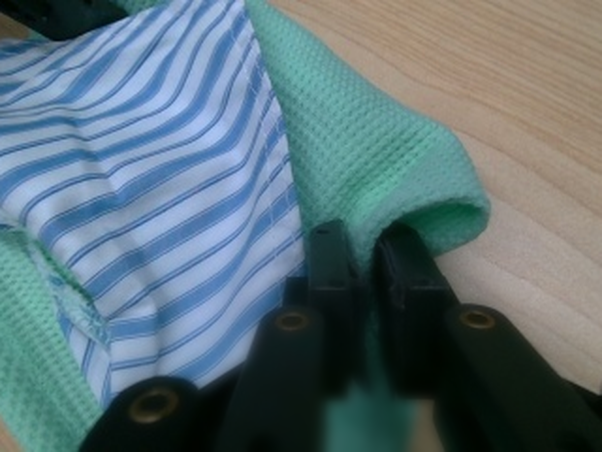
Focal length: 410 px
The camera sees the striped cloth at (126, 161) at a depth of 122 mm.
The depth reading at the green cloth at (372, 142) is 97 mm.
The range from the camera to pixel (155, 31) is 134 mm.
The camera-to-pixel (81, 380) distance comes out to 96 mm.
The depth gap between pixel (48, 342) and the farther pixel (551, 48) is 37 mm.
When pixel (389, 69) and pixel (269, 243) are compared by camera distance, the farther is pixel (389, 69).
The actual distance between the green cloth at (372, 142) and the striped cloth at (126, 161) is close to 72 mm.
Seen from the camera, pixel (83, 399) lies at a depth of 94 mm.
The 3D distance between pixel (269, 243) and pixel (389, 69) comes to 82 mm.
